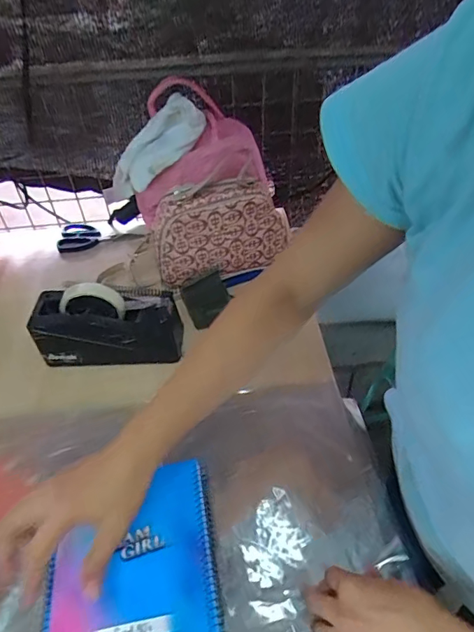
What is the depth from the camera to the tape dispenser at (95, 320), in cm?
64.7
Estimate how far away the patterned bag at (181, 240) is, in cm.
75.6
